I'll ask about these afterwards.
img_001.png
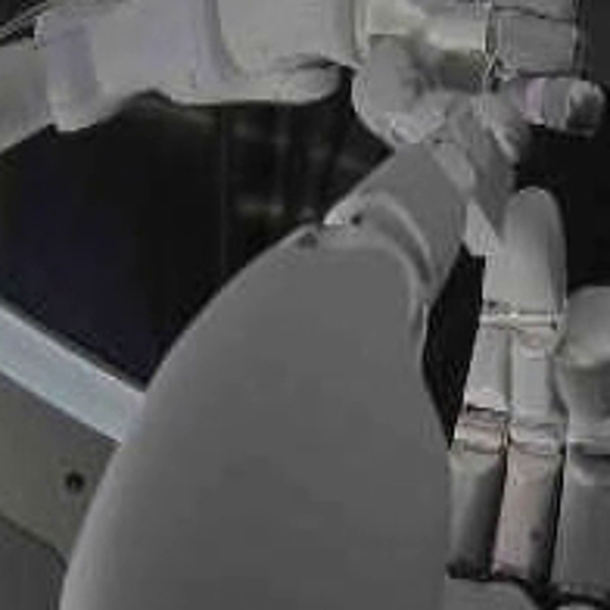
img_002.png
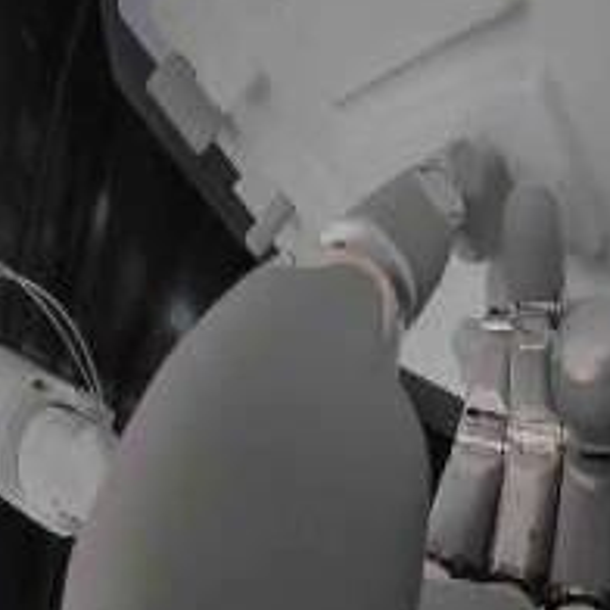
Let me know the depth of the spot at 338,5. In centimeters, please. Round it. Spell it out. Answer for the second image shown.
thirteen centimetres
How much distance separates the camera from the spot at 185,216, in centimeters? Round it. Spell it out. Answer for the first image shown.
one hundred fifty-two centimetres
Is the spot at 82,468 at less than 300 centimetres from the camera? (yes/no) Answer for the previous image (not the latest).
yes
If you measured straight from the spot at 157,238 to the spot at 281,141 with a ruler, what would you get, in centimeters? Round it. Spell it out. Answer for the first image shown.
fifty-six centimetres
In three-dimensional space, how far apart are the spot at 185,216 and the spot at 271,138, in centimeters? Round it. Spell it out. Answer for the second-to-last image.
forty centimetres
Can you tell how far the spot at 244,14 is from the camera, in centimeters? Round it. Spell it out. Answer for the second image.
eighteen centimetres
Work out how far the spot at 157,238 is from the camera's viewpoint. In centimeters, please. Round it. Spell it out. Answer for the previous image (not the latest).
one hundred fifty-seven centimetres
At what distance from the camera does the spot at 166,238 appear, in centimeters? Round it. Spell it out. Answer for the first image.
one hundred fifty-seven centimetres
